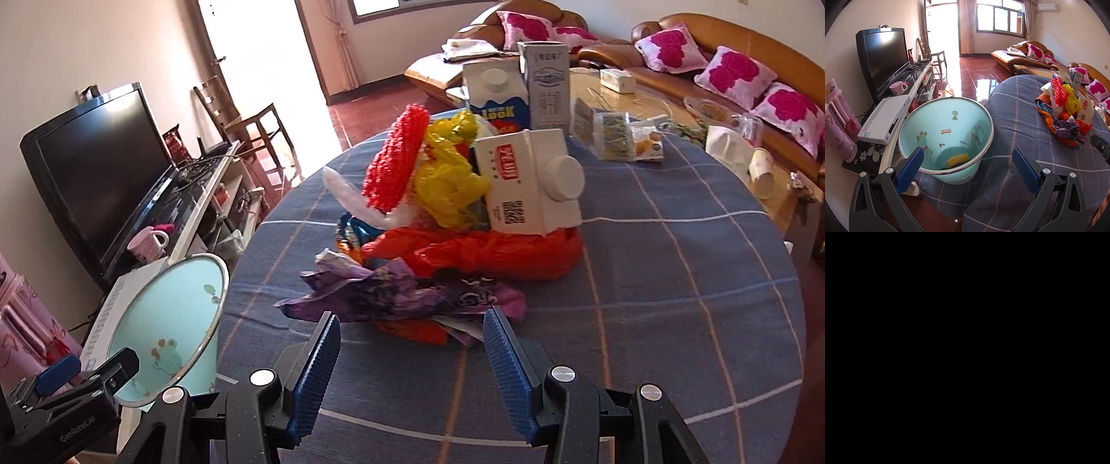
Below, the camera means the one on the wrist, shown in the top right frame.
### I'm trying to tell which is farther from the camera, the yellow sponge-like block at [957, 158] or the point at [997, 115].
The yellow sponge-like block at [957, 158]

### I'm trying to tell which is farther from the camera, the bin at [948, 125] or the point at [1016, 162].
The bin at [948, 125]

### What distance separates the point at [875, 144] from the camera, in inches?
Around 15 in

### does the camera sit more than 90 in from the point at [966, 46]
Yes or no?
Yes

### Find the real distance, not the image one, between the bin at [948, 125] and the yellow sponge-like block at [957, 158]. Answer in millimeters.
Around 126 mm

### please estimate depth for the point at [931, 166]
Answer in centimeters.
Around 35 cm

